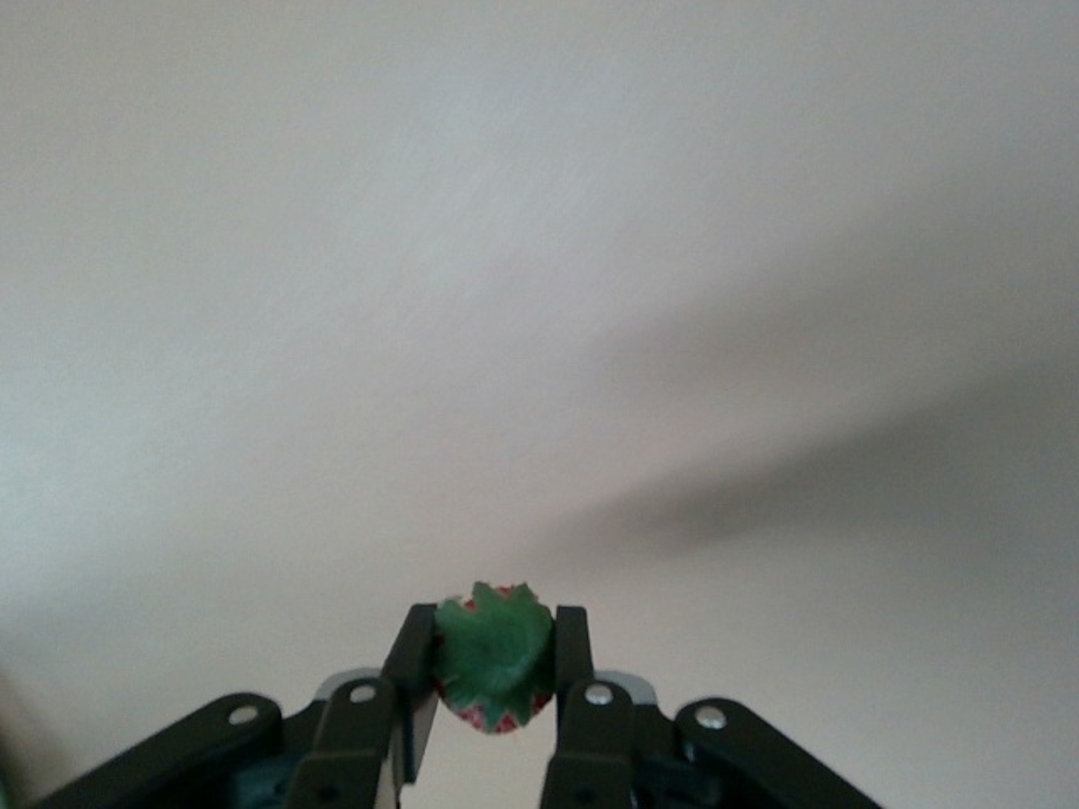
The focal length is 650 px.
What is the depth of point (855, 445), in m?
0.238
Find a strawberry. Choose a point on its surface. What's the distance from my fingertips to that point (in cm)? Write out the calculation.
Where the fingertips would meet: pixel (500, 644), depth: about 16.4 cm
Strawberry: pixel (493, 659), depth: about 14.4 cm
Forward = object depth - fingertip depth = 14.4 - 16.4 = -2.0 cm
Right of the fingertips: about 0.0 cm
Down from the fingertips: about -0.4 cm
Total distance = sqrt(forward^2 + right^2 + down^2) = sqrt((-2.0)^2 + 0.0^2 + (-0.4)^2) = 2.0 cm
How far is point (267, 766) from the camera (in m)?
0.104
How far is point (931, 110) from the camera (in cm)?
20.9
